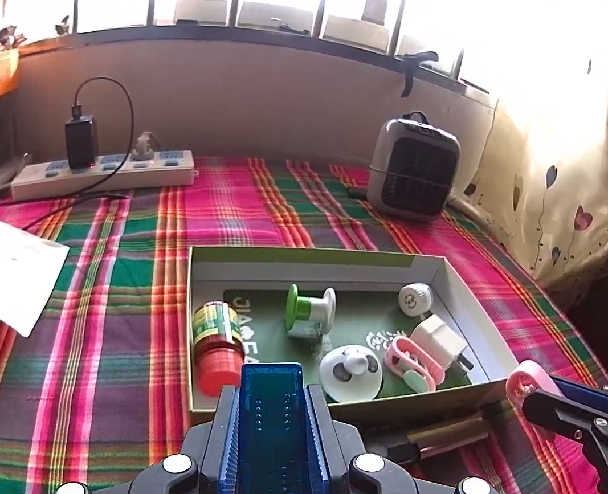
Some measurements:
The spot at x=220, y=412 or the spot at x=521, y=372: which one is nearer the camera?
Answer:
the spot at x=220, y=412
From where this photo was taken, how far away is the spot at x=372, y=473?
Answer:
approx. 6.6 cm
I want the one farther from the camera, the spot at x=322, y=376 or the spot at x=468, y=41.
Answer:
the spot at x=468, y=41
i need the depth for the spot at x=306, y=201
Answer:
approx. 46.0 cm
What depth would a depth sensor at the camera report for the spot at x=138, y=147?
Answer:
approx. 42.9 cm
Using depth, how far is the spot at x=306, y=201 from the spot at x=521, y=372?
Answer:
approx. 34.8 cm
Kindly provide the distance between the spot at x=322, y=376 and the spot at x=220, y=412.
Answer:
approx. 12.4 cm
